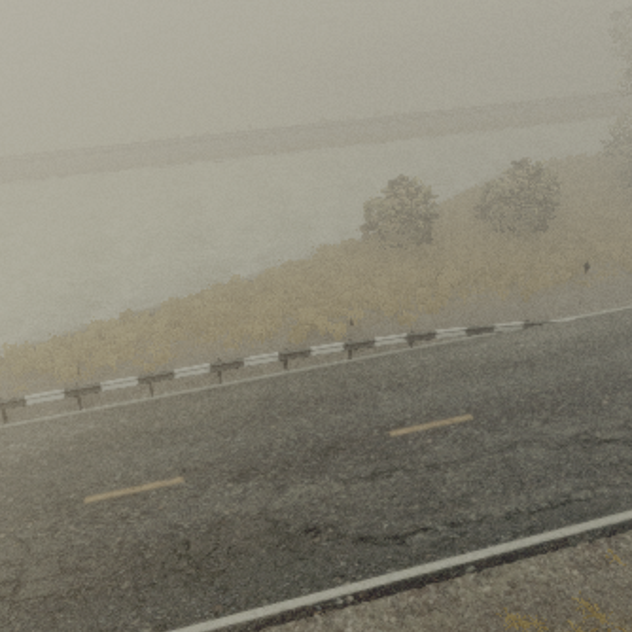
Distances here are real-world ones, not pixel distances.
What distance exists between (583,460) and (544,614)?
167 inches

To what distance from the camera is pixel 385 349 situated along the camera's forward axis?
19452mm

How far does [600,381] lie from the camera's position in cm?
1747

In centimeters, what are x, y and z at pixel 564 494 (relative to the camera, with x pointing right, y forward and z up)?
(522, 1392, -377)

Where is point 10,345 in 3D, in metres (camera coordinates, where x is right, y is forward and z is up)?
(-10.28, 19.36, -0.97)

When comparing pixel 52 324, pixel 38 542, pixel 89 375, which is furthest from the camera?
pixel 52 324

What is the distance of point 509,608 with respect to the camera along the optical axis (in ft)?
38.5

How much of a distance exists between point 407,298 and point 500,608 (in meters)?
11.6

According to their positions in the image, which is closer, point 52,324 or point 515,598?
point 515,598

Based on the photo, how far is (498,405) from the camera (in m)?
16.5

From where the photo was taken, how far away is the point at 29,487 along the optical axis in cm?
1369

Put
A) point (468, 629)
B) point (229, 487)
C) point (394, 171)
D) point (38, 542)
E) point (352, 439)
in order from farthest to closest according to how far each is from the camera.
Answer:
1. point (394, 171)
2. point (352, 439)
3. point (229, 487)
4. point (38, 542)
5. point (468, 629)

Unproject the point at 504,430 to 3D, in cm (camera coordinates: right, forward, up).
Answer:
(450, 1565, -275)

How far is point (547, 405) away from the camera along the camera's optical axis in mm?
16512

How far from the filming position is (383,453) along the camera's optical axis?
14875mm

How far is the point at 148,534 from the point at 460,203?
2374 cm

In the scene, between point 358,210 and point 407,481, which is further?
point 358,210

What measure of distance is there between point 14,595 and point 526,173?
24.5 m

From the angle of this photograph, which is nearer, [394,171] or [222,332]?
[222,332]

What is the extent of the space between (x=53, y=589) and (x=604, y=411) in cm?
1345

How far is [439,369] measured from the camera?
59.2ft
